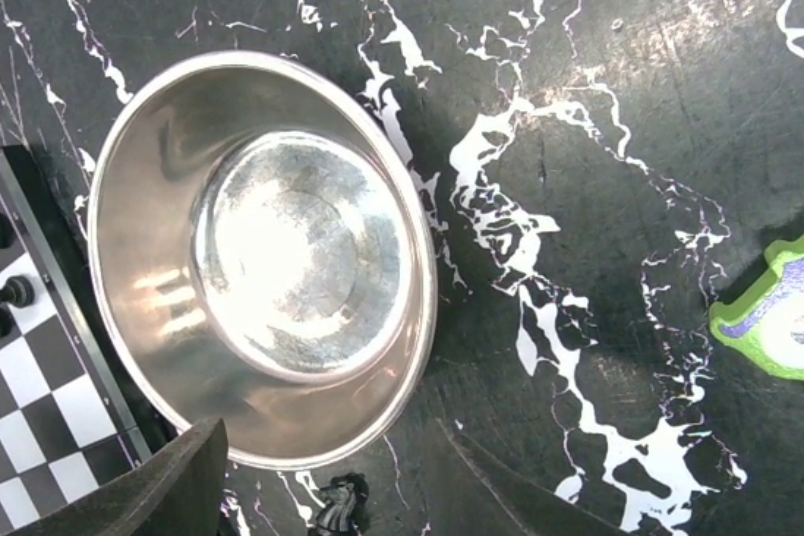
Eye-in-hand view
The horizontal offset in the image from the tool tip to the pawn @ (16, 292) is 14.6 cm to the left.
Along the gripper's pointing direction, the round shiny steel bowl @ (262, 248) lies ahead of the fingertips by 11.0 cm.
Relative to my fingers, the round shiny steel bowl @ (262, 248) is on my left.
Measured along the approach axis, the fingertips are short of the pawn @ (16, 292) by 13.1 cm.
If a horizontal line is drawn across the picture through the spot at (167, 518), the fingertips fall above it.
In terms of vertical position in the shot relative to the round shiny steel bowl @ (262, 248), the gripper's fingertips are further down.
